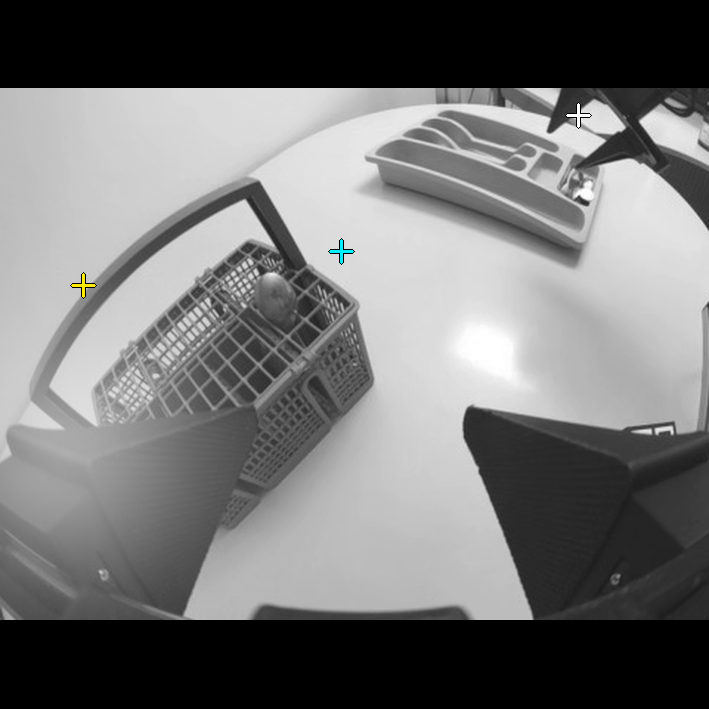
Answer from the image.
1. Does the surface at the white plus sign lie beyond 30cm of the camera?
Yes
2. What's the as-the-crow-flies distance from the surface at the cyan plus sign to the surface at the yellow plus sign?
49.4cm
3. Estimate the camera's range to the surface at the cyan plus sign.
43.8cm
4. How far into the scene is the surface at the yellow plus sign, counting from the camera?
46.7cm
